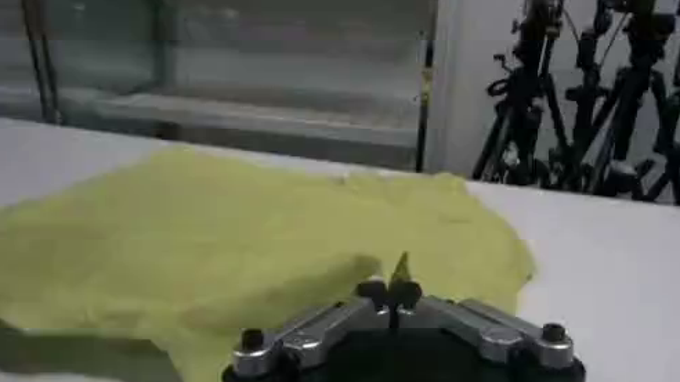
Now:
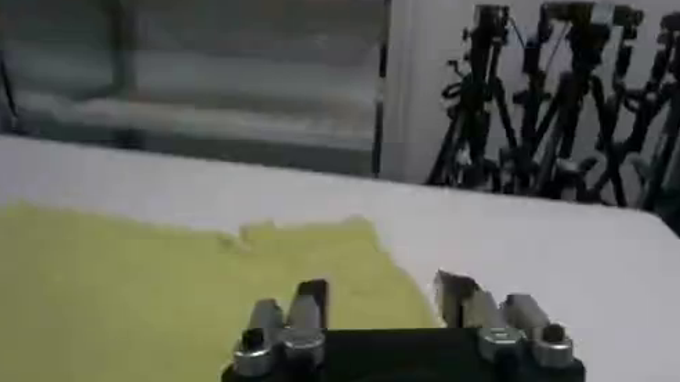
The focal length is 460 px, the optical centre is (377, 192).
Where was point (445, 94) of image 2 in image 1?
[490, 91]
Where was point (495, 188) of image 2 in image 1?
[549, 187]
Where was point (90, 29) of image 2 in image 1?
[133, 24]
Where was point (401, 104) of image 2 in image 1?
[443, 101]
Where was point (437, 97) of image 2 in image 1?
[482, 94]
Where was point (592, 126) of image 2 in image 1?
[650, 126]
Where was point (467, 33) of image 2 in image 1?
[517, 26]
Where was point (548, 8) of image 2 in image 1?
out of view
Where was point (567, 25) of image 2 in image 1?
[626, 16]
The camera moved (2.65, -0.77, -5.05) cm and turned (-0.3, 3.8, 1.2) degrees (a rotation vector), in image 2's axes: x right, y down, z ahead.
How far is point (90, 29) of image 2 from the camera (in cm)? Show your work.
Same point in image 1: (133, 24)
Lens distortion: small
Without the rotation = (133, 24) rotated by (0.3, -3.8, -1.2) degrees = (88, 20)
Shift in y = 20 − 29 = -9 px, too small to triangulate
Estimated depth ≈ 137.9 cm
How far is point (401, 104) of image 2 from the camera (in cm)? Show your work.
Same point in image 1: (443, 101)
Lens distortion: small
Without the rotation = (443, 101) rotated by (0.3, -3.8, -1.2) degrees = (410, 98)
Shift in x = 410 − 401 = 9 px, too small to triangulate
Estimated depth ≈ 156.7 cm
